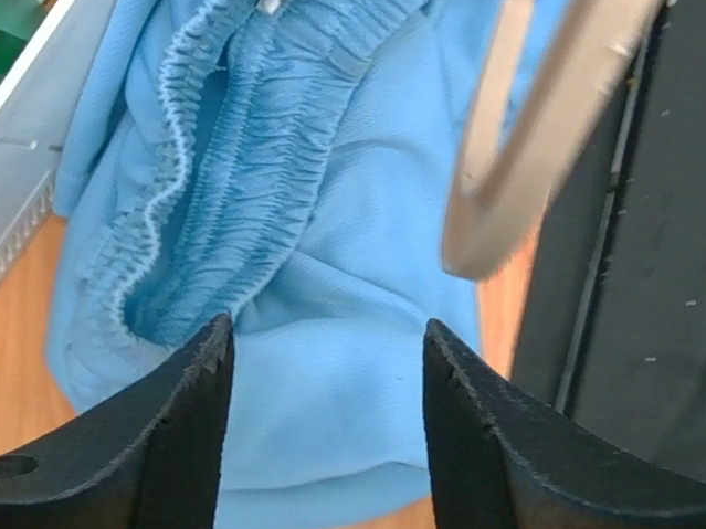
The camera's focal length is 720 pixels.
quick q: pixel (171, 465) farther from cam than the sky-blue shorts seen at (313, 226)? Nope.
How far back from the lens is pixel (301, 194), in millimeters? Approx. 271 mm.
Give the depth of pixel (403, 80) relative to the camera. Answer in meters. Approx. 0.26 m.
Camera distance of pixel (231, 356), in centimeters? Approx. 15 cm.
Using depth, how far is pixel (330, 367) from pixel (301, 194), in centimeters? Approx. 7 cm.
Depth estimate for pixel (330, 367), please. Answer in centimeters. Approx. 26 cm.
